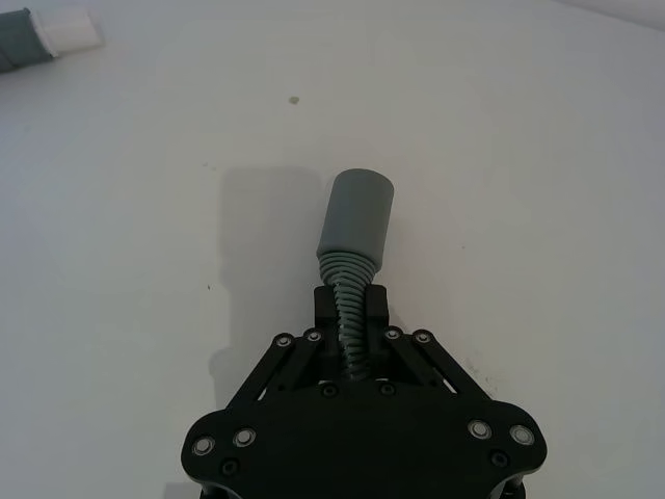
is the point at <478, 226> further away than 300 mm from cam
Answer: No.
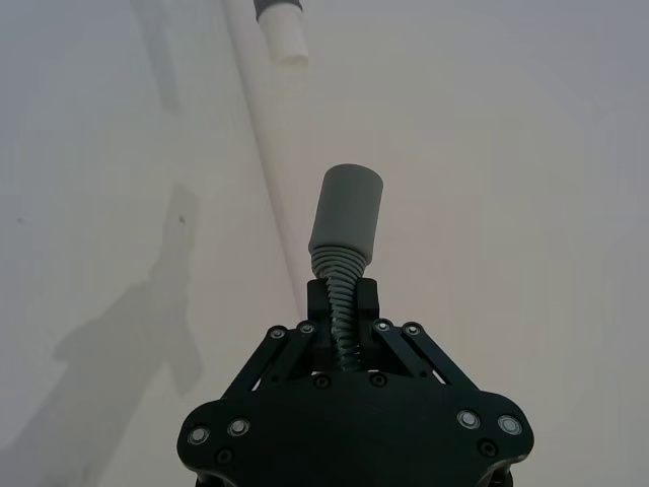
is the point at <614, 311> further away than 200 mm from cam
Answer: Yes.
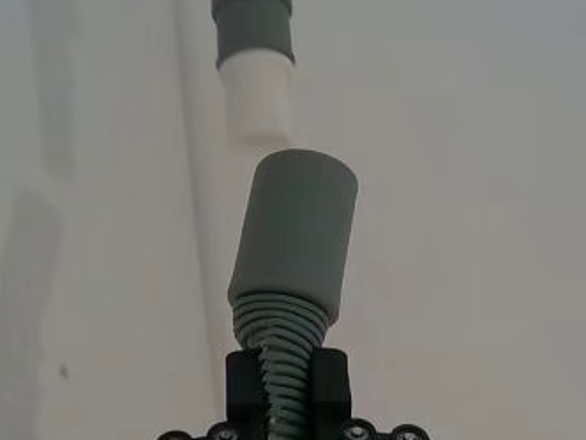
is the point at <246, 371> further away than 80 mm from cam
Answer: Yes.
